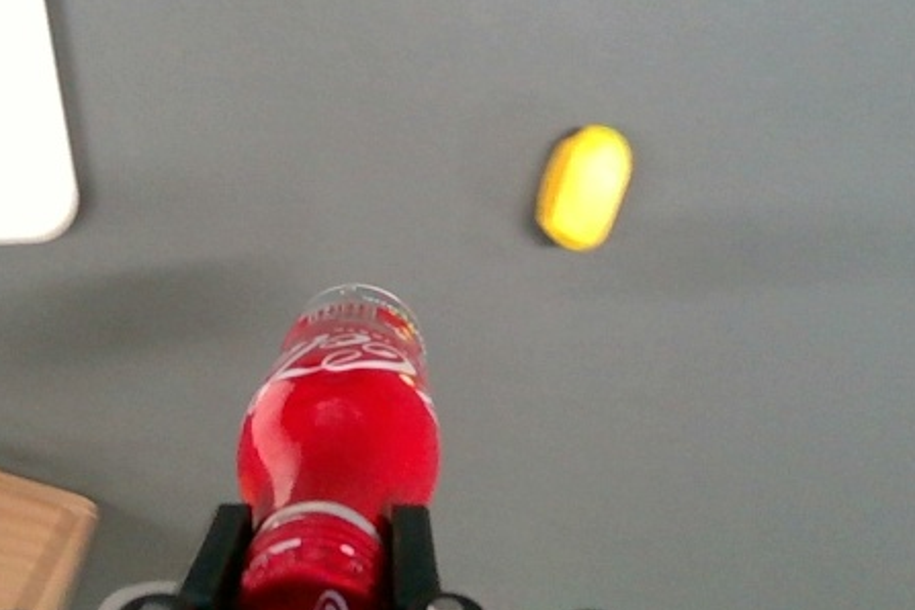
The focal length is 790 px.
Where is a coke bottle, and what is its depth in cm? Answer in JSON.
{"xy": [336, 439], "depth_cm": 17.6}
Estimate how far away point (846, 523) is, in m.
0.67
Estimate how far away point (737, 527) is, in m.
0.66
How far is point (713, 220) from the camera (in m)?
0.56
